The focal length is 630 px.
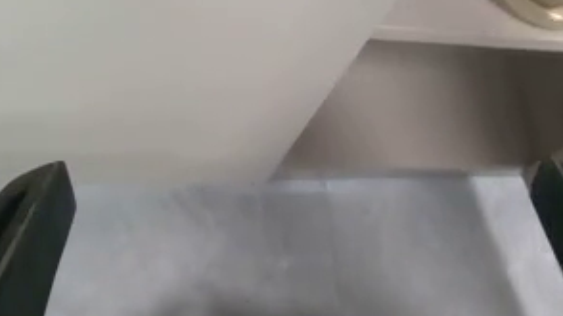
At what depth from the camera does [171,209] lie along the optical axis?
2.751 feet

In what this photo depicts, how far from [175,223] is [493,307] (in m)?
0.489

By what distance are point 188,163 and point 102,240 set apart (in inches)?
8.09

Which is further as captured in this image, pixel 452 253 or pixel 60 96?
pixel 452 253

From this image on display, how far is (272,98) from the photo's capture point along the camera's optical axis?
22.07 inches

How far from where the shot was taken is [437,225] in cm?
96.2

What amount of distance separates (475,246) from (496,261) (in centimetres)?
4.1

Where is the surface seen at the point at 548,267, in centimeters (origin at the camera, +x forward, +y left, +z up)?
(98.8, -41.8, -17.3)

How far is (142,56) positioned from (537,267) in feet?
2.516

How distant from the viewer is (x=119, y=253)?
796 millimetres

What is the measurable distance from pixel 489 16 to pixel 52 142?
411 mm

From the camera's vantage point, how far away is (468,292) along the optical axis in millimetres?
932

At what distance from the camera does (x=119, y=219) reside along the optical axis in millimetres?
811

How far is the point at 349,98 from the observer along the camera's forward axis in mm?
854

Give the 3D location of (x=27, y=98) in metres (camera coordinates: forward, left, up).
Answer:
(0.489, 0.201, 0.046)

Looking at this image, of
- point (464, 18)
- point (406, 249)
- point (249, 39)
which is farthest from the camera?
point (406, 249)

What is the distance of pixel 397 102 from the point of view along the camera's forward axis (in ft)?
2.877

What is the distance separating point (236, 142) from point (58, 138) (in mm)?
173

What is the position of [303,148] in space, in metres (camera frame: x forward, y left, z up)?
(0.794, -0.025, 0.011)

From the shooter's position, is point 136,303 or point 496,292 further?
point 496,292

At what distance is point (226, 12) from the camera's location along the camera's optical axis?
0.430m

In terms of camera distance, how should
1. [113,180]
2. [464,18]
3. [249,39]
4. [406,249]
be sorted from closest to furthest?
[249,39] < [464,18] < [113,180] < [406,249]

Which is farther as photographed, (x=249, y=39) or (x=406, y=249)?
(x=406, y=249)
